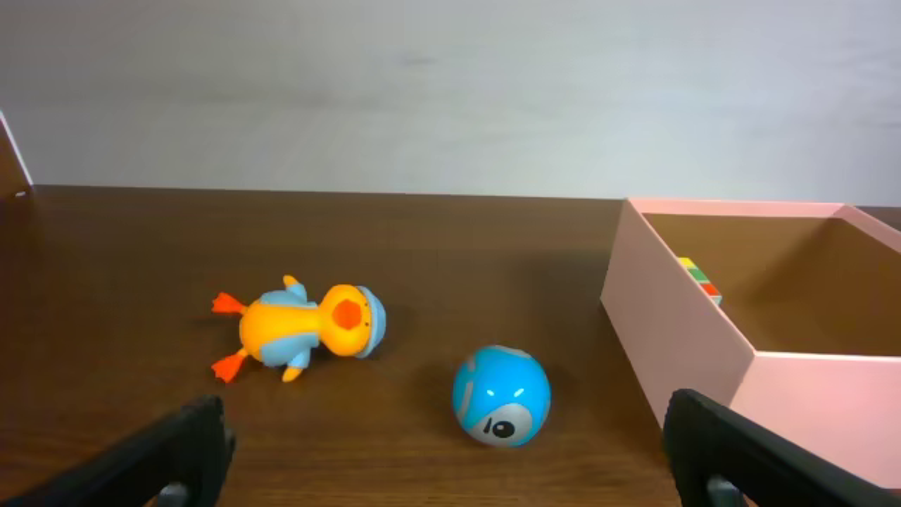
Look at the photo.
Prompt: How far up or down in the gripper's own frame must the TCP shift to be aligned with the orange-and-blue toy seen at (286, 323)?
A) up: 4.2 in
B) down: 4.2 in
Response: B) down: 4.2 in

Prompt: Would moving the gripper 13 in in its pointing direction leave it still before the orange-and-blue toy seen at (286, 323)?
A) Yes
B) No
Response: B) No

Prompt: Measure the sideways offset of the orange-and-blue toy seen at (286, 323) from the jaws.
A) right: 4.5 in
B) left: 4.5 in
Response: B) left: 4.5 in

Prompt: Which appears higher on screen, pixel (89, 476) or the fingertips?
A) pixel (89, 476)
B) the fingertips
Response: B) the fingertips

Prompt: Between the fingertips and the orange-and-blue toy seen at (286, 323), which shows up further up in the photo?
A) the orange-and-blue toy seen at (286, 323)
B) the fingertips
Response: A) the orange-and-blue toy seen at (286, 323)

